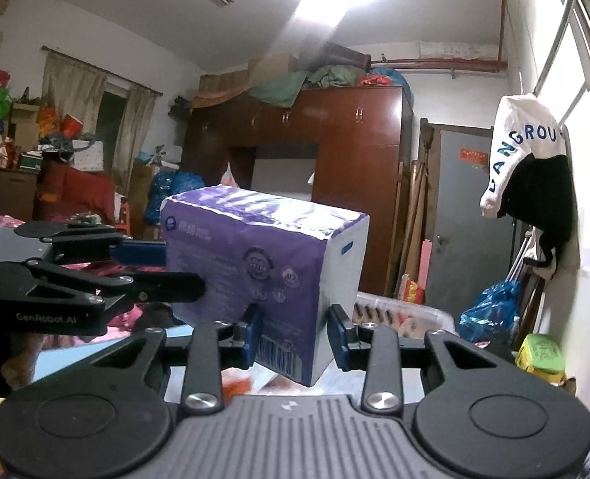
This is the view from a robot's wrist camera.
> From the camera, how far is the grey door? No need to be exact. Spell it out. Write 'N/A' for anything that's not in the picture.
Two hundred thirty-nine centimetres
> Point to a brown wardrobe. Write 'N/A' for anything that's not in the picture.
(327, 160)
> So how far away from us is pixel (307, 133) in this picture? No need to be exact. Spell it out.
Two hundred eighty-two centimetres
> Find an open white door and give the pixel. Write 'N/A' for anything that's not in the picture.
N/A
